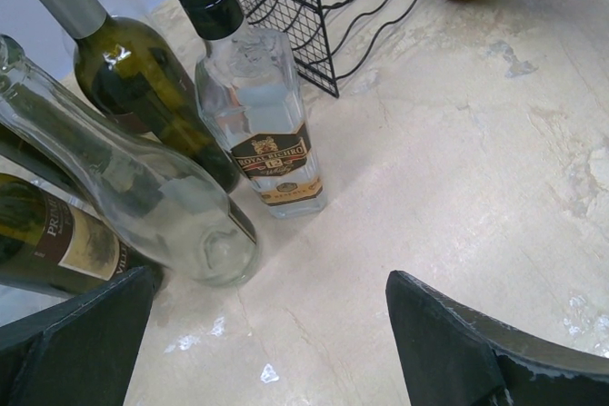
Q: pos of the bottle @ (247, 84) relative to cam, x right, y down, z forward, in centimetres
A: (-2.5, -7.7, 23.9)
Q: What are the components, in centimetres, of the vector that starts at the fingertips and ends at the gold-and-dark label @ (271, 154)? Use camera axes x right, y down, z forward.
A: (-0.6, -6.7, 14.8)
